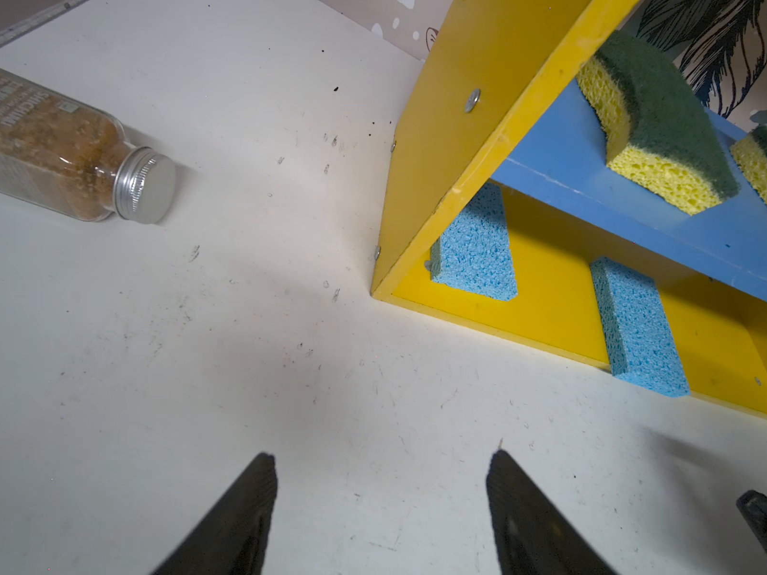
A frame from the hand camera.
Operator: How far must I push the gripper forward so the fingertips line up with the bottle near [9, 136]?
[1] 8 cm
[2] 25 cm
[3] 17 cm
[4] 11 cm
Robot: 4
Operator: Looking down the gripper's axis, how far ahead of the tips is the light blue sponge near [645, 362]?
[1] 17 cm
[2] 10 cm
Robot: 1
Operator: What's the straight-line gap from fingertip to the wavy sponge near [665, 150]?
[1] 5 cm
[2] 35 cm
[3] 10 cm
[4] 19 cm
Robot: 4
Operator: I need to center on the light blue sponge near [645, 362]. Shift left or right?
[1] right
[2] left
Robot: 1
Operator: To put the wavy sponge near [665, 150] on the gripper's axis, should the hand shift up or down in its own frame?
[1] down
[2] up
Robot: 2
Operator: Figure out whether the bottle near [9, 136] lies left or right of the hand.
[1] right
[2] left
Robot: 2
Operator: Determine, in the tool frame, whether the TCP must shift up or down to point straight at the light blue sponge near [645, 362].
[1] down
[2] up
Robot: 1
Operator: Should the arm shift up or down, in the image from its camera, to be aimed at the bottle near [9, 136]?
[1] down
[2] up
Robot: 2
